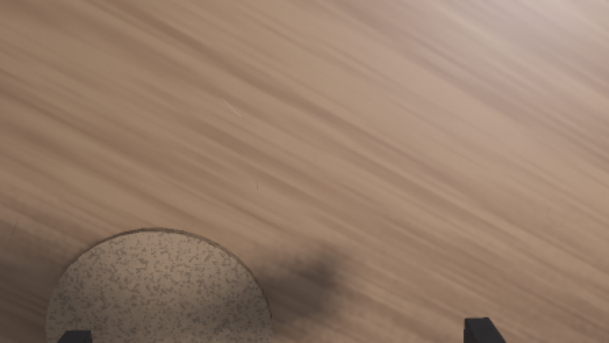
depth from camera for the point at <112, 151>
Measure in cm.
It's 23.3 centimeters away.
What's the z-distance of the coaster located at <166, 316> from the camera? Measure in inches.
9.8 inches from the camera.
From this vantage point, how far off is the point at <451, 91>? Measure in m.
It's about 0.228 meters away.
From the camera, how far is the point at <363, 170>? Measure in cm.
Roughly 23.7 centimeters from the viewpoint.
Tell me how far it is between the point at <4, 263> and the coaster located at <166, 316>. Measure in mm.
Roughly 66 millimeters.
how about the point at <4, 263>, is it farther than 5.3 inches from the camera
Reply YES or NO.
YES.
